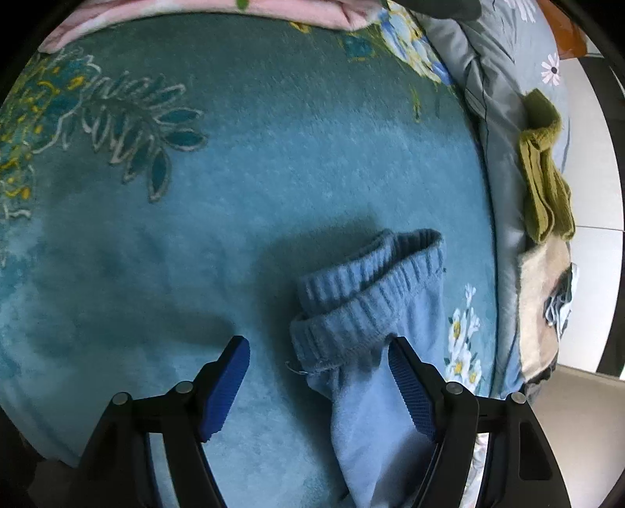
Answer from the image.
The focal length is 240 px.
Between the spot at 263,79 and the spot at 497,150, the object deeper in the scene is the spot at 497,150.
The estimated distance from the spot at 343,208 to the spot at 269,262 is 5.3cm.
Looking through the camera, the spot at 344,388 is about 11.5cm away.
